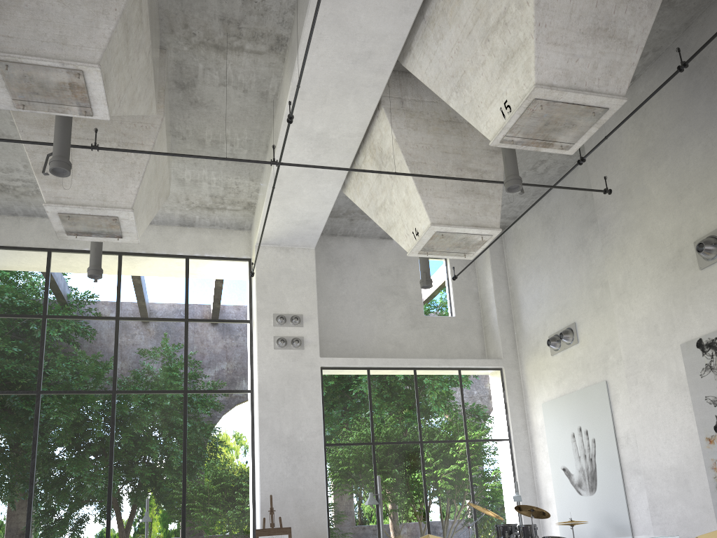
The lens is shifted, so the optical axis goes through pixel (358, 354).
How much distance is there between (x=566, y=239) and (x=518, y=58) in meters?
7.11

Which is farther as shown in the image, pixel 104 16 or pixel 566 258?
pixel 566 258

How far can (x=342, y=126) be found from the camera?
10.2m

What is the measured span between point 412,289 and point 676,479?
8.06 metres

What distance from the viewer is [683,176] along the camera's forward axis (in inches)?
377

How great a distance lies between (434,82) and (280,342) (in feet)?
22.4

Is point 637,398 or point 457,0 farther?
point 637,398

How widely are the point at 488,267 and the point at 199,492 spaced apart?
599 inches

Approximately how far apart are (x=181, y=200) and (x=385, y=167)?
548 centimetres

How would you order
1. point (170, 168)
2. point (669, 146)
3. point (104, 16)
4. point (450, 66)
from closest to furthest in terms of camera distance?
point (104, 16) → point (450, 66) → point (669, 146) → point (170, 168)

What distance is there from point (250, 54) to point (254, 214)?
5.08 meters

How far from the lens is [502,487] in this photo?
3445 centimetres

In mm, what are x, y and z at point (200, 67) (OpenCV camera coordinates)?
(-2498, -4538, 9730)

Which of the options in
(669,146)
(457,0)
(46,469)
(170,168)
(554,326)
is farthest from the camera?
(46,469)

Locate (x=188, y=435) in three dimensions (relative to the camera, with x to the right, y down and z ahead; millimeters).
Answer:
(-7483, 3544, 26993)

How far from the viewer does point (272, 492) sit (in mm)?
12832

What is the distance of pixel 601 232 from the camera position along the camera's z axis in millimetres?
11493

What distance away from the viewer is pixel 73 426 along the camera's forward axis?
24.0 meters

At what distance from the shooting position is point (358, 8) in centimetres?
786

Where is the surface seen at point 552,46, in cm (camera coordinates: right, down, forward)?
(208, -330, 660)

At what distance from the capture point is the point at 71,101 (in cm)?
613

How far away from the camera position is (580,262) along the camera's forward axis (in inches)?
506

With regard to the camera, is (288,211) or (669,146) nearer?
(669,146)
